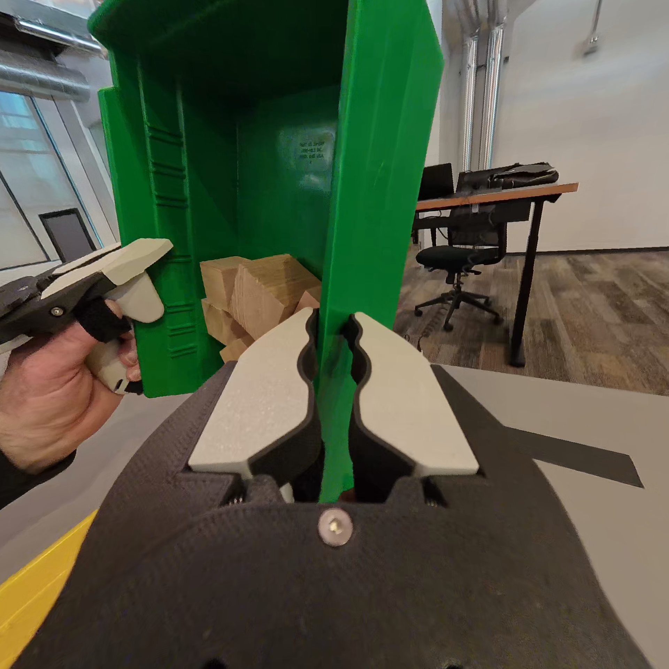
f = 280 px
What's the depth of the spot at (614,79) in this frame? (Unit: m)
2.84
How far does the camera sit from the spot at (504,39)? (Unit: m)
3.06
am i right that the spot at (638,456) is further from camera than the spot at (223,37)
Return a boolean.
true
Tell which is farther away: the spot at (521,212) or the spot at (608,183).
spot at (608,183)
